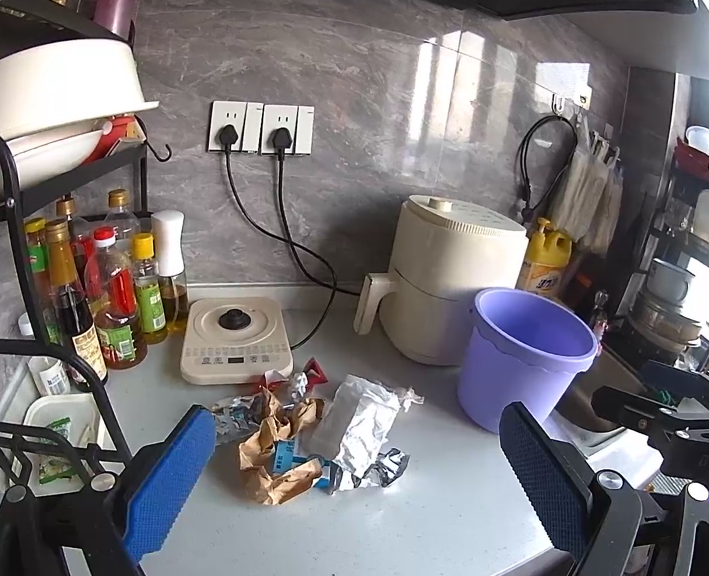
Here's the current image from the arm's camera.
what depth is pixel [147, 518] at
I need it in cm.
6.2 cm

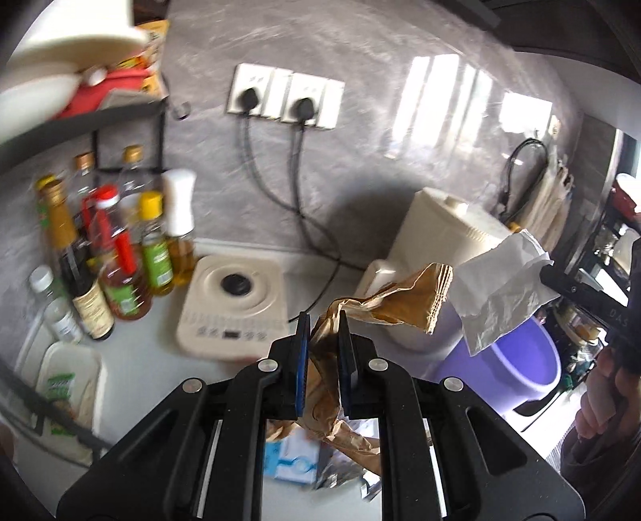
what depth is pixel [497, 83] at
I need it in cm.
33.5 cm

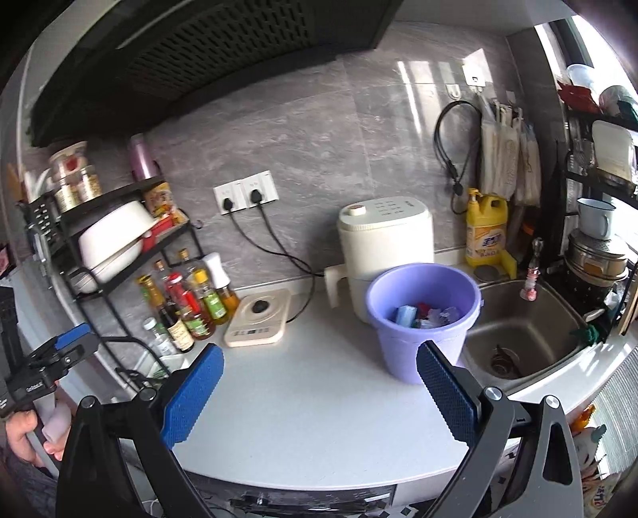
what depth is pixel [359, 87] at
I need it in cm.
49.0 cm

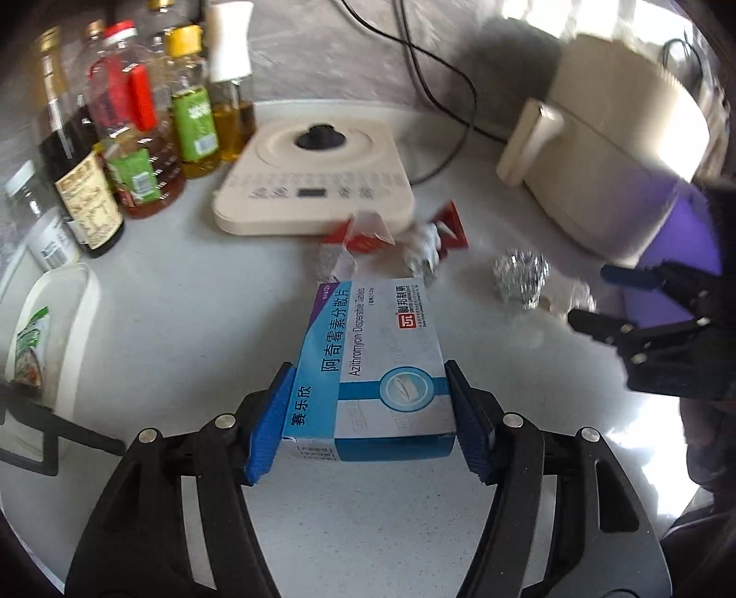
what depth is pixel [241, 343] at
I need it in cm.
16.5 cm

